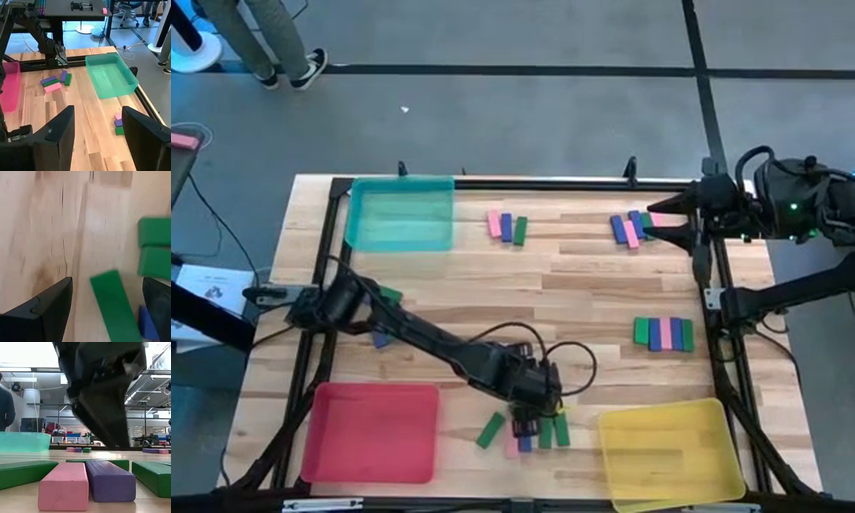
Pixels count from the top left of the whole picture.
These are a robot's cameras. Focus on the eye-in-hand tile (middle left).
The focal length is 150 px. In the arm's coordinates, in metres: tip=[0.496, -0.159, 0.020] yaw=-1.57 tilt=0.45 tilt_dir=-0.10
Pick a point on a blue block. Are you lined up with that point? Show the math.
Blue block: pixel (147, 323)
Where the gripper would land: (107, 283)
Error right in the picture ≈ 0.033 m
Error up in the picture ≈ -0.032 m
Picture right, in the arm's axes = (cos(yaw), sin(yaw)) = (cos(-1.57), sin(-1.57)) = (0.001, -1.000)
Picture up, in the arm's axes = (-sin(yaw), cos(yaw)) = (1.000, 0.001)
Move = error right × picture right + error up × picture up = 0.033 × (0.001, -1.000) + (-0.032) × (1.000, 0.001) = (-0.032, -0.033) m
Target = tip + move = (0.496, -0.159) + (-0.032, -0.033) = (0.464, -0.192) m
Length of the move = √((-0.032)² + (-0.033)²) = 0.046 m
Lined up (within 0.02 m)? 0.046 ≥ 0.02, so no
